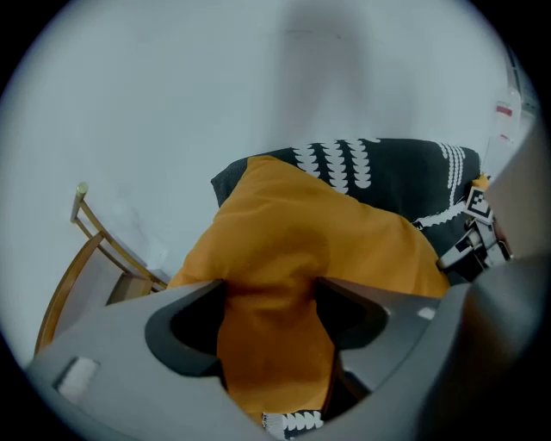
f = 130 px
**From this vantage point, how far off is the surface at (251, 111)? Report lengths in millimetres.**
approx. 245 mm

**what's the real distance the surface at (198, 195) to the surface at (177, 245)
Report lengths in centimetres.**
approx. 29.9 cm

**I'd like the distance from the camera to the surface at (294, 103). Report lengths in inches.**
approx. 9.4 in

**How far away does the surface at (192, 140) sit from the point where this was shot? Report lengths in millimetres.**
approx. 267 mm

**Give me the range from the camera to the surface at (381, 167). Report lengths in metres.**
approx. 0.271 m

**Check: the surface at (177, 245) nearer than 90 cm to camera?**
yes

